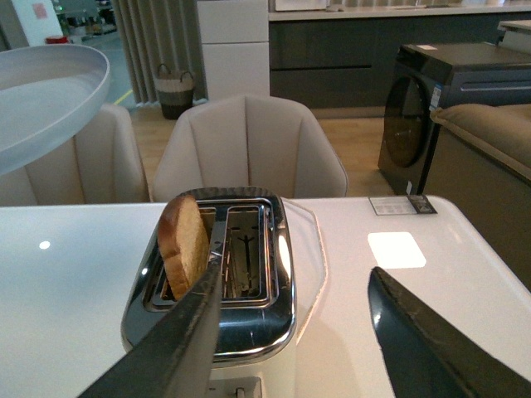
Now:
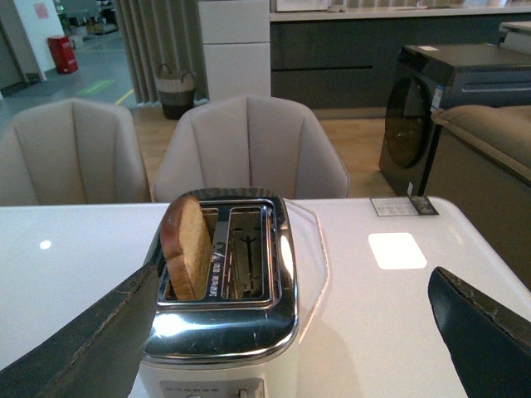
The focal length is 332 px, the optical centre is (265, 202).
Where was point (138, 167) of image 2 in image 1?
[136, 167]
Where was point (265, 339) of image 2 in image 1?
[262, 338]
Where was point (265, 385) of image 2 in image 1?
[262, 384]
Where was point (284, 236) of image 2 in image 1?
[281, 235]
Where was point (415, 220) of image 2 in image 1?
[413, 219]
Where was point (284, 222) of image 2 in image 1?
[282, 221]
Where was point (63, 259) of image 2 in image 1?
[62, 259]
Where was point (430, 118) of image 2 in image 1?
[428, 118]
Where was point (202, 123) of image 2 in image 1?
[200, 122]
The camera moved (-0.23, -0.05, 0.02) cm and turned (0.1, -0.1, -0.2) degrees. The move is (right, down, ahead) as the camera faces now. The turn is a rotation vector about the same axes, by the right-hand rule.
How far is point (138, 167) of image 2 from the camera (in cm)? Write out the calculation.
Same point in image 1: (136, 167)
Lens distortion: small
Without the rotation = (136, 167) rotated by (-0.1, 0.1, 0.2) degrees = (137, 167)
Shift in x = 137 − 138 = -1 px, too small to triangulate
Estimated depth ≈ 86.5 cm
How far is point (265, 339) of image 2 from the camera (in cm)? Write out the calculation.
Same point in image 1: (262, 338)
Lens distortion: small
Without the rotation = (262, 338) rotated by (-0.1, 0.1, 0.2) degrees = (262, 339)
Shift in x = 262 − 265 = -3 px, too small to triangulate
Estimated depth ≈ 25.3 cm
